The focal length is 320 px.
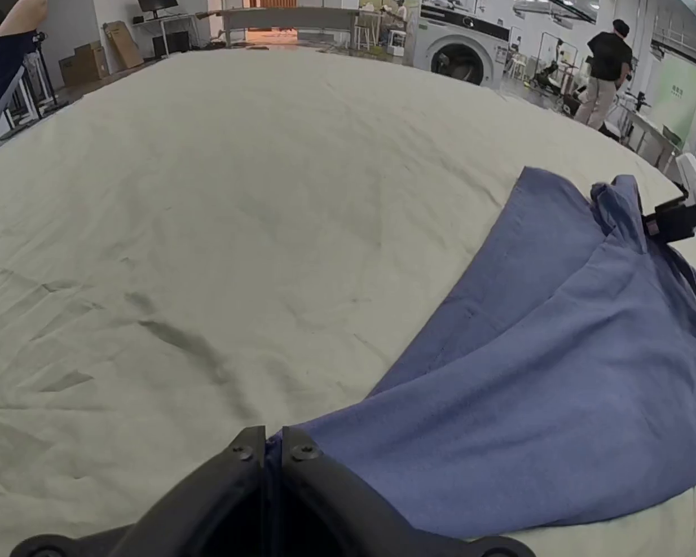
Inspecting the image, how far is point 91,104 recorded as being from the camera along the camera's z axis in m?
0.39

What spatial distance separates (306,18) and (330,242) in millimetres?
1788

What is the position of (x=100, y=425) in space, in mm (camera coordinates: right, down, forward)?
(-108, 67, 102)

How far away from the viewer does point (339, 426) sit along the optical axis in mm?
136

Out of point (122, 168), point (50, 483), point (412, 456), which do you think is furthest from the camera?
point (122, 168)

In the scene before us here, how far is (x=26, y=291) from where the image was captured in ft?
0.44

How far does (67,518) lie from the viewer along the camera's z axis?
70 mm

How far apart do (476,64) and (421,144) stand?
193.4 cm

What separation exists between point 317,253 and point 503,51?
7.091ft

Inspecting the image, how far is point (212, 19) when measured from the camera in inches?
171.42

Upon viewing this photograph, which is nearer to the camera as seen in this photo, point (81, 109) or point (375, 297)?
point (375, 297)

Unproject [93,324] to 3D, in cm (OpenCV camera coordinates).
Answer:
(-13.7, 2.5, 13.4)

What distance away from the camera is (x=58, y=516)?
6.9 centimetres

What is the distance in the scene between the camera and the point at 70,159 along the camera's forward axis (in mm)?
250

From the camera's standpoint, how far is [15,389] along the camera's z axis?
9.4cm

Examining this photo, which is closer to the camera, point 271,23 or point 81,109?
point 81,109

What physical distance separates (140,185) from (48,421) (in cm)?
20.5

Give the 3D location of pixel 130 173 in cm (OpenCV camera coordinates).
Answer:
(-19.5, -10.2, 23.7)

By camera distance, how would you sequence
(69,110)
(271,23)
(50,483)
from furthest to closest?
(271,23) → (69,110) → (50,483)

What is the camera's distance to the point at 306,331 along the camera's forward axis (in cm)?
16.0

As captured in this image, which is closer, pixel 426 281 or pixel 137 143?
pixel 426 281

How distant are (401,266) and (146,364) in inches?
6.34

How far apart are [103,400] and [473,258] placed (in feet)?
0.82
